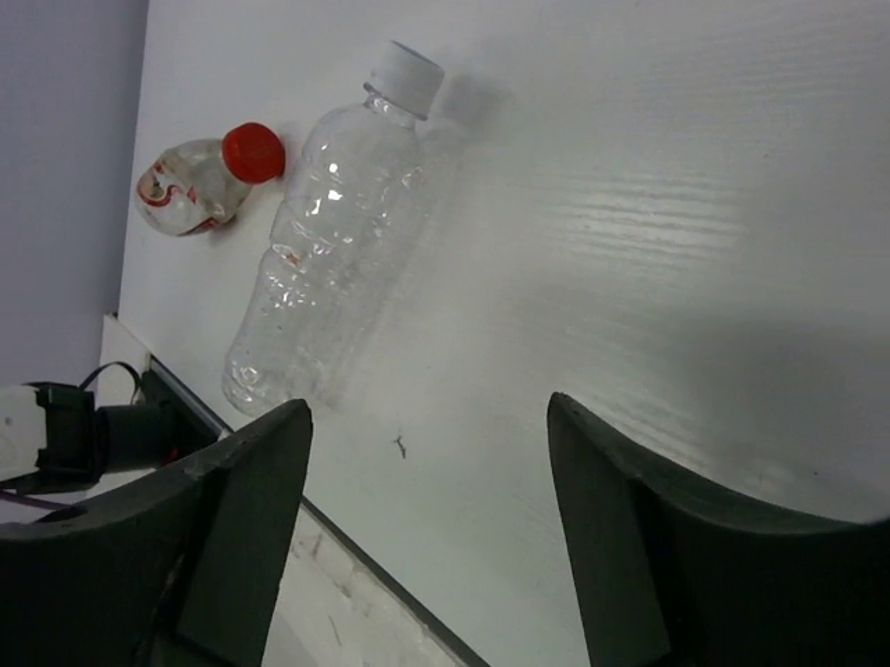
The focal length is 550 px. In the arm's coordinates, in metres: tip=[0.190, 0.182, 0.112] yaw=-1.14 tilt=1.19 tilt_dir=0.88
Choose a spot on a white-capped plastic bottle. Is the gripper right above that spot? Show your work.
White-capped plastic bottle: at (359, 159)
Where the gripper would land: (600, 405)
Gap right in the picture ≈ -0.095 m
Gap up in the picture ≈ 0.116 m
Picture right, in the arm's axes = (cos(yaw), sin(yaw)) = (cos(-1.14), sin(-1.14)) = (0.418, -0.909)
Picture up, in the arm's axes = (-sin(yaw), cos(yaw)) = (0.909, 0.418)
Move = gap right × picture right + gap up × picture up = -0.095 × (0.418, -0.909) + 0.116 × (0.909, 0.418) = (0.066, 0.135) m
New position = tip + move = (0.190, 0.182) + (0.066, 0.135) = (0.256, 0.317) m
Distance to move = √(0.066² + 0.135²) = 0.150 m
Lined up (within 0.02 m)? 0.150 ≥ 0.02, so no
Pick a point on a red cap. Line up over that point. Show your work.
Red cap: at (252, 146)
Where the gripper would land: (600, 405)
Gap right in the picture ≈ -0.233 m
Gap up in the picture ≈ 0.175 m
Picture right, in the arm's axes = (cos(yaw), sin(yaw)) = (cos(-1.14), sin(-1.14)) = (0.418, -0.909)
Picture up, in the arm's axes = (-sin(yaw), cos(yaw)) = (0.909, 0.418)
Move = gap right × picture right + gap up × picture up = -0.233 × (0.418, -0.909) + 0.175 × (0.909, 0.418) = (0.062, 0.285) m
New position = tip + move = (0.190, 0.182) + (0.062, 0.285) = (0.252, 0.467) m
Distance to move = √(0.062² + 0.285²) = 0.292 m
Lined up before the move (within 0.02 m)? 0.292 ≥ 0.02, so no
